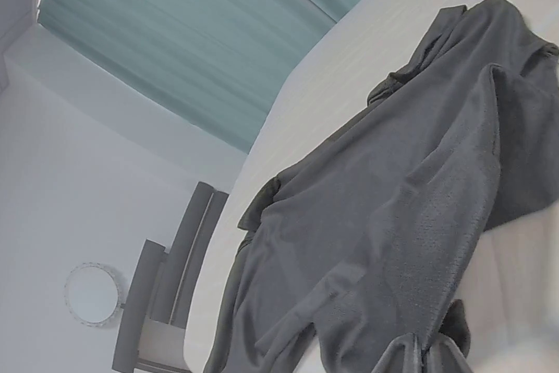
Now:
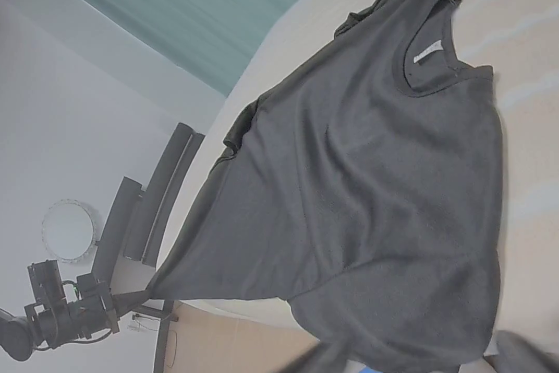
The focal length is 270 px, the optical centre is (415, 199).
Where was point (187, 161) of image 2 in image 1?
[212, 221]
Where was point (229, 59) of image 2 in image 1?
[245, 116]
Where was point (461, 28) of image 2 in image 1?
out of view
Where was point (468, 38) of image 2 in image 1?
out of view
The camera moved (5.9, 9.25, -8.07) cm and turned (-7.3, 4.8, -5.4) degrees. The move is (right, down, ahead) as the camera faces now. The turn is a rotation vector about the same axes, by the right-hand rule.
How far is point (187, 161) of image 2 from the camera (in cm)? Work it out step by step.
Same point in image 1: (212, 221)
Lens distortion: too large to triangulate
Depth ≈ 190.2 cm
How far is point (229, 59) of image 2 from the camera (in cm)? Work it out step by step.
Same point in image 1: (245, 116)
Lens distortion: too large to triangulate
Depth ≈ 184.6 cm
